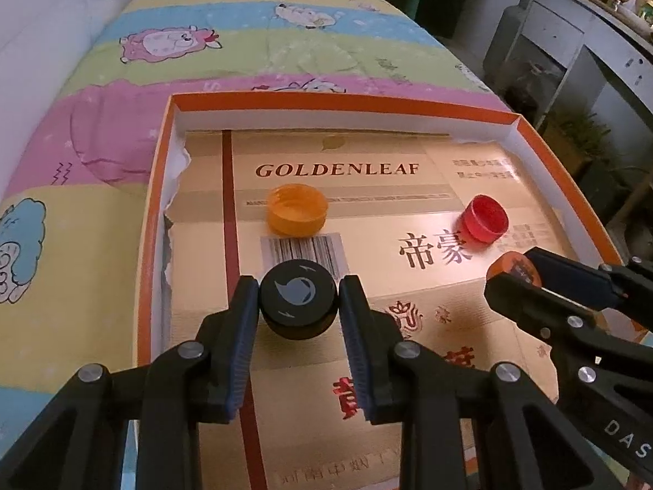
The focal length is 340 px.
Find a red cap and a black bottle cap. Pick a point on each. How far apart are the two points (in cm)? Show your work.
Red cap: at (485, 220), depth: about 19.2 cm
Black bottle cap: at (296, 294), depth: about 11.8 cm
Difference in the image plane: about 12.1 cm
Depth difference = 19.2 - 11.8 = 7.4 cm
Total distance = sqrt(difference in the image plane^2 + depth difference^2) = sqrt(12.1^2 + 7.4^2) = 14.2 cm
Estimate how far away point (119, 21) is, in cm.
38.0
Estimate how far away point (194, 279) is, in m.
0.15
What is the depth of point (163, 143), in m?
0.18
